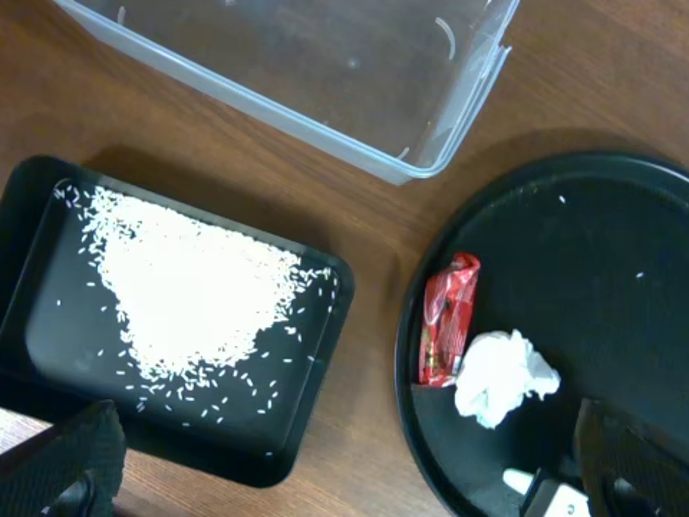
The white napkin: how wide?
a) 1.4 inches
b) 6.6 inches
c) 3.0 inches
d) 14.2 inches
c)
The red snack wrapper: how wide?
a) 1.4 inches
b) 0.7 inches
a)
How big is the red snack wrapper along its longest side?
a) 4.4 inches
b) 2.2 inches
a)
